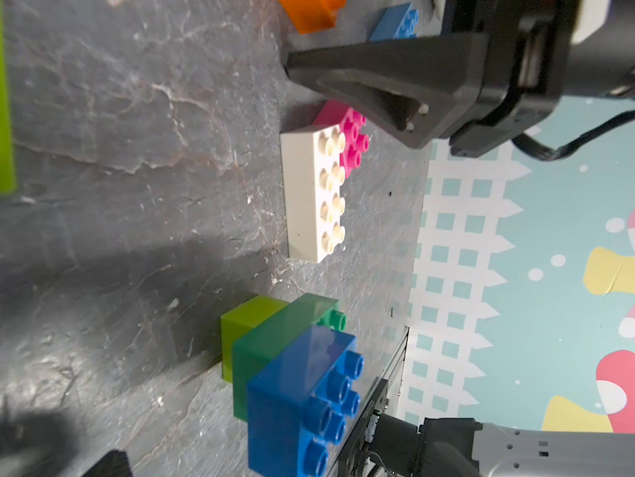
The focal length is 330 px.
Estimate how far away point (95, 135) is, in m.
0.087
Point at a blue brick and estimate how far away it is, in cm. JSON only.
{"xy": [302, 396], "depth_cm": 10.4}
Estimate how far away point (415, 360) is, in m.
0.704
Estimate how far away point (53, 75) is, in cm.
7.6
